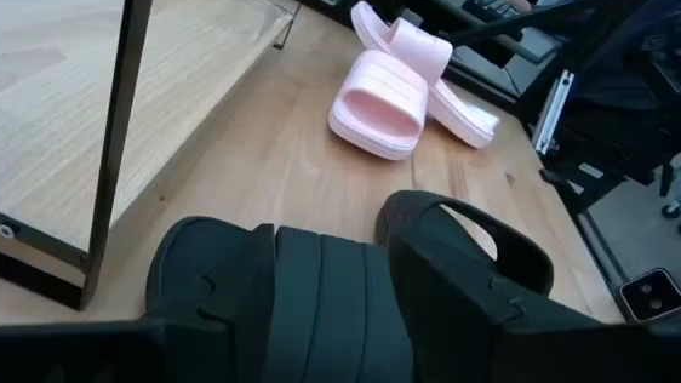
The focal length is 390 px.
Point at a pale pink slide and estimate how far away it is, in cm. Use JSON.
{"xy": [378, 110], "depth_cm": 40.4}
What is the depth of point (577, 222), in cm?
49.9
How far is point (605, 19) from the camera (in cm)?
62.4
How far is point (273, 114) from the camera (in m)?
0.373
